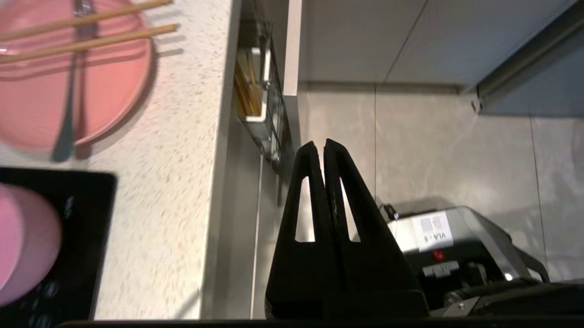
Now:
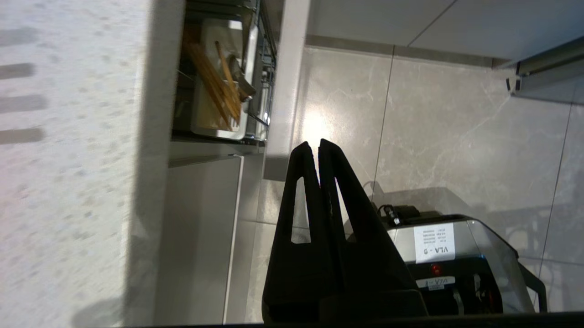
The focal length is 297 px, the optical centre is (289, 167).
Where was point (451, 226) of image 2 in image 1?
[443, 213]
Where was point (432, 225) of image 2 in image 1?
[427, 214]
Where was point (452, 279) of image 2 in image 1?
[456, 264]
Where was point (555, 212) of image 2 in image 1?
[545, 210]
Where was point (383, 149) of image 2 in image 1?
[378, 168]
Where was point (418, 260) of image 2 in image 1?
[421, 248]
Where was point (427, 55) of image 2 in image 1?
[402, 90]
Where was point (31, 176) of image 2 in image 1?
[168, 79]
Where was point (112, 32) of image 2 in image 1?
[209, 15]
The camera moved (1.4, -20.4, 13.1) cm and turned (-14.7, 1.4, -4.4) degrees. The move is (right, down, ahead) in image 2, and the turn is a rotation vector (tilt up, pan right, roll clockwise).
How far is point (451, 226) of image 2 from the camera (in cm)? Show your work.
In image 1: (443, 213)
Lens distortion: small
Corrected for the turn = (443, 213) rotated by (14.7, -1.4, 4.4) degrees = (431, 147)
Parallax in y = 147 − 226 = -79 px
Pixels from centre = 147 − 167 = -20 px
Depth = (focal length × move down − pixels from centre × move ahead) ÷ parallax = (297 × (-20.4) − (-20) × 13.1) ÷ (-79) = (-6058.8 − (-262)) ÷ (-79) = -5796.8 ÷ (-79) = 73.4 cm
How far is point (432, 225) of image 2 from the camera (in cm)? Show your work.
In image 1: (427, 214)
Lens distortion: small
Corrected for the turn = (427, 214) rotated by (14.7, -1.4, 4.4) degrees = (416, 147)
Parallax in y = 147 − 225 = -78 px
Pixels from centre = 147 − 167 = -20 px
Depth = (focal length × move down − pixels from centre × move ahead) ÷ parallax = (297 × (-20.4) − (-20) × 13.1) ÷ (-78) = (-6058.8 − (-262)) ÷ (-78) = -5796.8 ÷ (-78) = 74.3 cm
